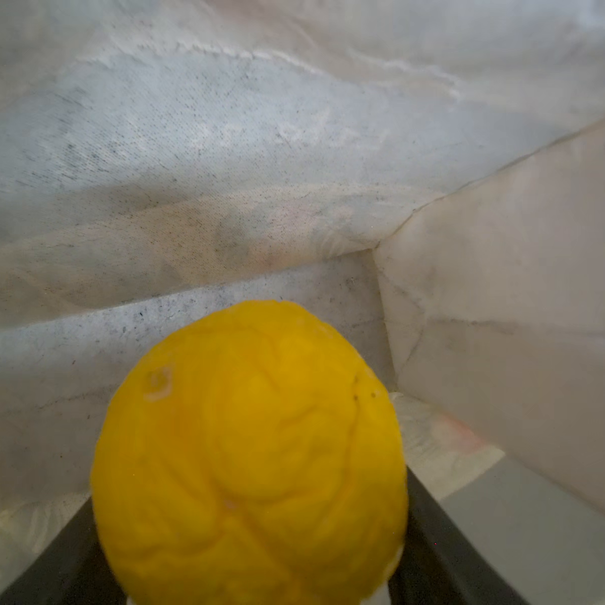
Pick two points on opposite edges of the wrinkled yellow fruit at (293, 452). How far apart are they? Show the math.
Actual size ≈ 5.9 cm
Endpoints: (95, 452), (402, 452)
Apparent size = 402 - 95 = 307 px
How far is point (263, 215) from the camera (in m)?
0.15
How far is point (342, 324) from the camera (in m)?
0.22
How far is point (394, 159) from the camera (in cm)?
11.6
